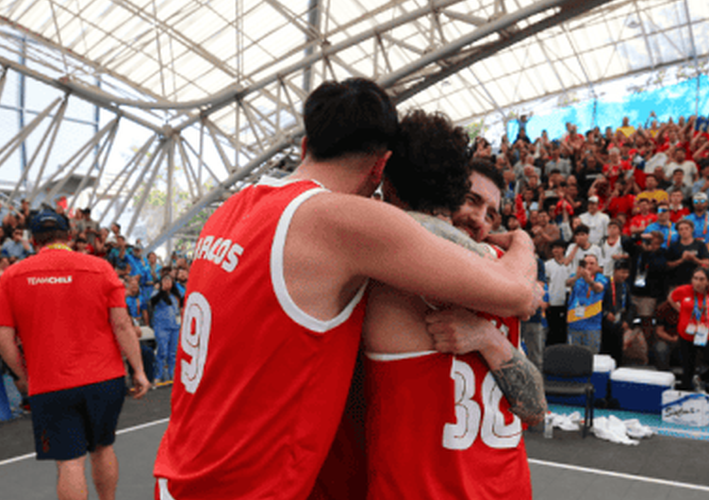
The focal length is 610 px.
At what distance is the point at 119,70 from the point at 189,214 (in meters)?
6.63

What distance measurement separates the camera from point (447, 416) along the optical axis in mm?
1332

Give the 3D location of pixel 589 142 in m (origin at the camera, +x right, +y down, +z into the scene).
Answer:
(5.45, -2.48, 15.12)

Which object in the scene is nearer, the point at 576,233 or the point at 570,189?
the point at 576,233

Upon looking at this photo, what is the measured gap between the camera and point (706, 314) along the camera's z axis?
737 centimetres

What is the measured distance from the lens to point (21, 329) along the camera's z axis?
3013mm

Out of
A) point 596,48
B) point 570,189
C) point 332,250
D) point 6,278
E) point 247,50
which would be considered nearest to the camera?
point 332,250

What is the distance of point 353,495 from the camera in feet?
5.02

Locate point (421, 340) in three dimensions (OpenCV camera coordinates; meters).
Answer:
(0.14, 0.20, 1.32)

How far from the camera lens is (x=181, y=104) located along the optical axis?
50.8 feet

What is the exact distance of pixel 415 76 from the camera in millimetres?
13213

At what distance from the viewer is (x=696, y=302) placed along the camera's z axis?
24.5 ft

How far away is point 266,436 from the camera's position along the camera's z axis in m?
1.25

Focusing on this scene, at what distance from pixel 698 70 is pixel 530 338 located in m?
23.2

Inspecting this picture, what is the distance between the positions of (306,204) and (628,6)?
90.8ft

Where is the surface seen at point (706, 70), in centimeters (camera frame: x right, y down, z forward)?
(1375, -698, 2605)

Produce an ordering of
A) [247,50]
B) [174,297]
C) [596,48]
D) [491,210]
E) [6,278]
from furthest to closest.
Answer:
[596,48] > [247,50] > [174,297] > [6,278] > [491,210]

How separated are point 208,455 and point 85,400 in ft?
7.05

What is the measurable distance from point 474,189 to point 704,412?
21.1 feet

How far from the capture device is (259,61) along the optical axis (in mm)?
20657

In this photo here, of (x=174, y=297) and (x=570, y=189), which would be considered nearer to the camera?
(x=174, y=297)

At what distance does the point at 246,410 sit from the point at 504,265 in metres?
0.69

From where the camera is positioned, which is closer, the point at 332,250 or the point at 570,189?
the point at 332,250
